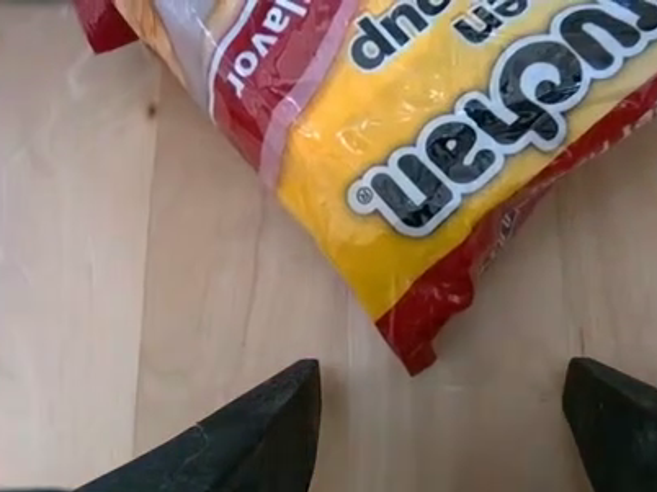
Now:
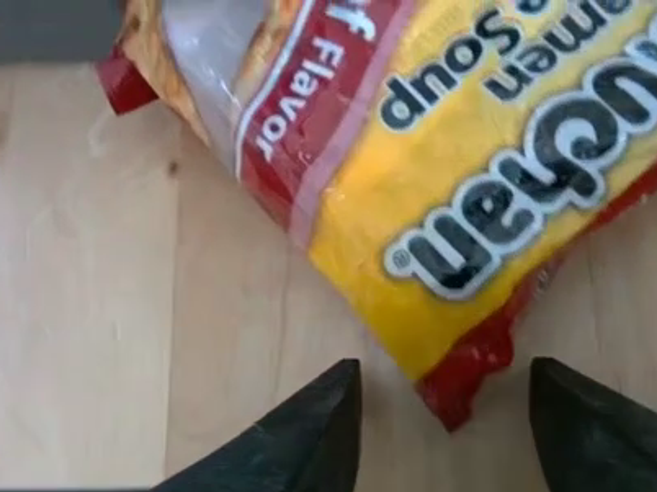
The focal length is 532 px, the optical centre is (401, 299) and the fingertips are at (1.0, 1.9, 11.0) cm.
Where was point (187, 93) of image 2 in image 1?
[163, 30]
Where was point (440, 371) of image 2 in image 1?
[401, 310]
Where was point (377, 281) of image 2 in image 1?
[340, 217]
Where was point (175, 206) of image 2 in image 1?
[153, 149]
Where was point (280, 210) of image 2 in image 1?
[251, 148]
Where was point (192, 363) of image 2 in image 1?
[165, 304]
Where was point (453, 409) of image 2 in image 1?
[415, 351]
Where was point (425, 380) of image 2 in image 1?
[387, 317]
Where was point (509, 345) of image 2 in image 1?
[469, 286]
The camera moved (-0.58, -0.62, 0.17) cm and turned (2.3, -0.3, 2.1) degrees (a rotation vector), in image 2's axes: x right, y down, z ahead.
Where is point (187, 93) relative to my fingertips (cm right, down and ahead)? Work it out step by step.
In image 1: (163, 30)
Lens distortion: small, but there's too little parallax to triangulate reliably
Depth by eye: about 9.5 cm
Right of the camera = (x - centre x) * depth / focal length = (187 - 401) * 9.5 / 532 = -3.8 cm
Down from the camera = (y - centre y) * depth / focal length = (93 - 299) * 9.5 / 532 = -3.7 cm
From the fingertips = (right, down, depth) - fingertips = (-3.8, -3.7, 9.5) - (1.0, 1.9, 11.0) = (-4.8, -5.6, -1.5) cm
Would closing now pinch that exact spot? no
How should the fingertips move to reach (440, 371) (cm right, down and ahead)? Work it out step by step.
In image 1: (401, 310)
Lens distortion: small
Corrected for the turn = (401, 310) rotated by (-2.3, 0.3, -2.1) degrees = (405, 331)
Shift in y = 331 - 371 = -40 px
Pixels from centre = 331 - 299 = 32 px
Depth = (focal length * move down - pixels from centre * move ahead) / shift = (532 * (-0.62) - 32 * 0.17) / (-40) = (-329.84 - 5.44) / (-40) = -335.28 / (-40) = 8.4 cm
Right of the camera = (x - centre x) * depth / focal length = (440 - 401) * 8.4 / 532 = 0.6 cm
Down from the camera = (y - centre y) * depth / focal length = (371 - 299) * 8.4 / 532 = 1.1 cm
From the fingertips = (right, down, depth) - fingertips = (0.6, 1.1, 8.4) - (1.0, 1.9, 11.0) = (-0.4, -0.8, -2.6) cm
Would closing now pinch that exact spot? maybe
